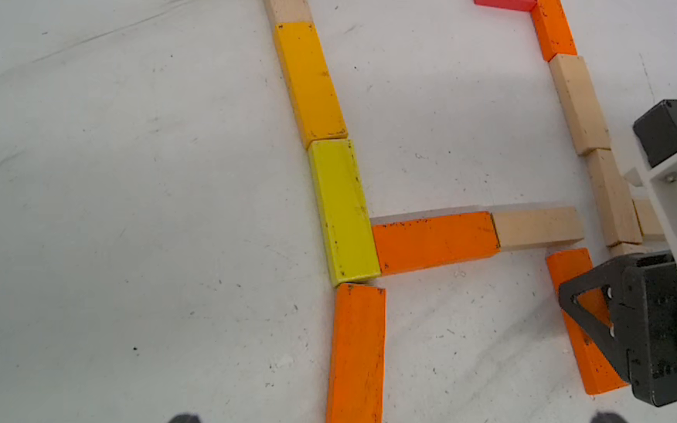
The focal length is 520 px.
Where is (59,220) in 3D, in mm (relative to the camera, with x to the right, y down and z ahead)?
(-149, 2, 301)

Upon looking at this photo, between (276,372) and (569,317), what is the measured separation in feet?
0.660

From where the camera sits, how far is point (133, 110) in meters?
0.330

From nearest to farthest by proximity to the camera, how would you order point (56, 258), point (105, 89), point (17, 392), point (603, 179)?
point (17, 392), point (56, 258), point (105, 89), point (603, 179)

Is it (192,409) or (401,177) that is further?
(401,177)

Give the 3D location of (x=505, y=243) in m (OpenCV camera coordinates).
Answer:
(0.117, 0.019, 0.357)

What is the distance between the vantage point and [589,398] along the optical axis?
1.156ft

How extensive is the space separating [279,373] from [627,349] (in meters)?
0.191

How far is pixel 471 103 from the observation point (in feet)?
1.333

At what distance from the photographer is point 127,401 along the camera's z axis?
28.4 cm

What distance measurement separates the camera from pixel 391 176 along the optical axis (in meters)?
0.366

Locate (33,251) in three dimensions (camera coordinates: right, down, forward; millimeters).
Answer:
(-157, 17, 294)

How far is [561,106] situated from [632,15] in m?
0.171

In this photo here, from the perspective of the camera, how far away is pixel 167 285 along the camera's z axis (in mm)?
305

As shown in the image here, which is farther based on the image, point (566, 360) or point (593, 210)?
point (593, 210)

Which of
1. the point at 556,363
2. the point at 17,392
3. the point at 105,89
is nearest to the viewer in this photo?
the point at 17,392

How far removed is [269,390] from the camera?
0.993 feet

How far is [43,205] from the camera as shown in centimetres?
30.1

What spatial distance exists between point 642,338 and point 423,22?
0.274 m

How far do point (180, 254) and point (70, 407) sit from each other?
0.083 metres

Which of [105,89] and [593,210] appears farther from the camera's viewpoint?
[593,210]

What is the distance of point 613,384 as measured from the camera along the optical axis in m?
0.348

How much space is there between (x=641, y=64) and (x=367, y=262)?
0.362 m
